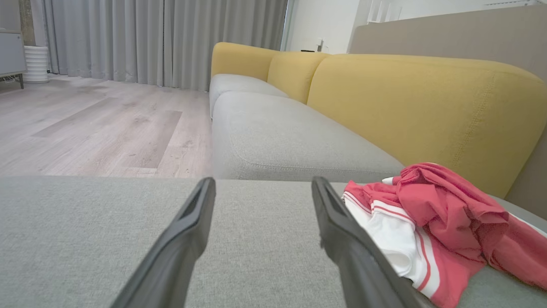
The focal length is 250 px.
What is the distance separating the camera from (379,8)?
5.691 feet

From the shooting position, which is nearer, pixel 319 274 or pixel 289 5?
pixel 319 274

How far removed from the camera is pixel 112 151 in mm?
1256

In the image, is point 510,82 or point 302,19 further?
point 302,19

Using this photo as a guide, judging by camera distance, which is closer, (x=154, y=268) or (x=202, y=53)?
(x=154, y=268)

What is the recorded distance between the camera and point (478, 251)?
0.955 ft

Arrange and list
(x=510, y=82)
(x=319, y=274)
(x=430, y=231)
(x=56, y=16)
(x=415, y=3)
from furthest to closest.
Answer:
(x=56, y=16) > (x=415, y=3) > (x=510, y=82) > (x=430, y=231) > (x=319, y=274)

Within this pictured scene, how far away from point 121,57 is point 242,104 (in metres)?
2.861

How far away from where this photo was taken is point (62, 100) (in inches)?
77.74

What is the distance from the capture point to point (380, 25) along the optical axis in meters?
1.558

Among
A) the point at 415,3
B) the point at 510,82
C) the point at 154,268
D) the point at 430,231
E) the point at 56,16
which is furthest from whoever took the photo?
the point at 56,16

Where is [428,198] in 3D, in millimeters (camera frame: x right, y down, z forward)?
(184, 54, 295)

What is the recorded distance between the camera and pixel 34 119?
147.6 centimetres

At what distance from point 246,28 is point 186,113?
1.817 meters

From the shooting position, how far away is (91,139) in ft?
4.444

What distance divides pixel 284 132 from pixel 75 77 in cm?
344.4

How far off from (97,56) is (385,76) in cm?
348.5

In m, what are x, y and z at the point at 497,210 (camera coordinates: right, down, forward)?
(0.238, 0.060, 0.259)

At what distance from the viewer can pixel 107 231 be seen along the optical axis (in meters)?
0.250

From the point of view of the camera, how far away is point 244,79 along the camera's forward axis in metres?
2.337

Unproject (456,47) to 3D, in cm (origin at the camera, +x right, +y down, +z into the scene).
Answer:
(76.9, -44.9, 106.0)

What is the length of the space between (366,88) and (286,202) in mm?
905

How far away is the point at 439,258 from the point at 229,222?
245 millimetres
